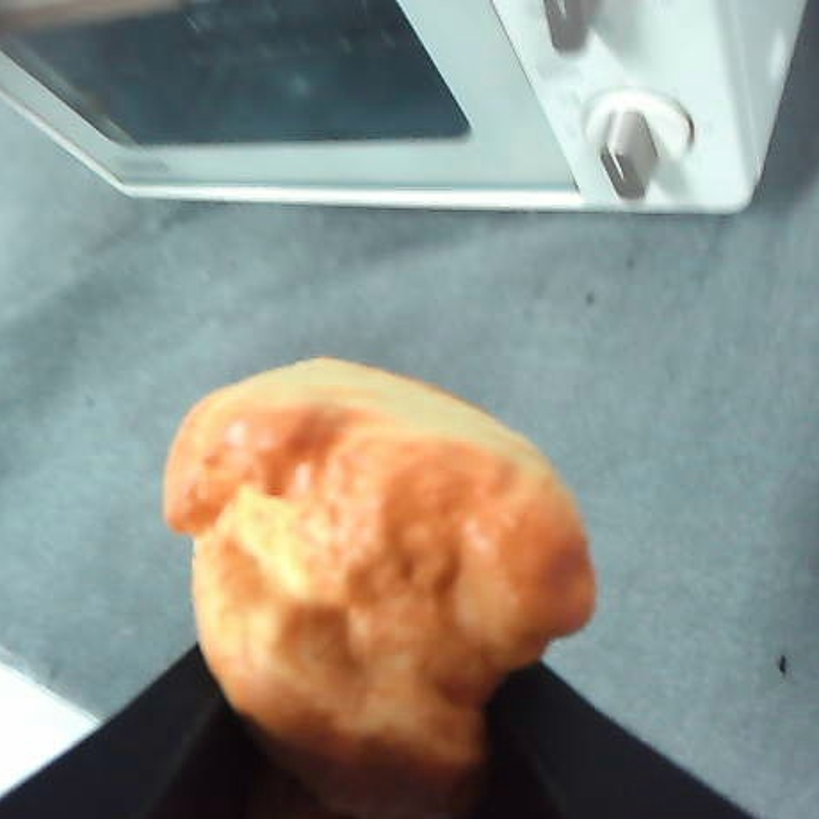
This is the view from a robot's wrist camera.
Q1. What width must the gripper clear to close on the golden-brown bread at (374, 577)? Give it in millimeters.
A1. It's about 44 millimeters across.

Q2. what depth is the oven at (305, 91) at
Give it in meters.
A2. The camera is 0.337 meters from the oven at (305, 91).

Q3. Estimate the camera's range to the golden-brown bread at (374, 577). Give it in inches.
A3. I'd estimate 3.1 inches.

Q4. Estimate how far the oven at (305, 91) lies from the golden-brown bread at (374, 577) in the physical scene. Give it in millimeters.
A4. It comes to 303 millimeters.

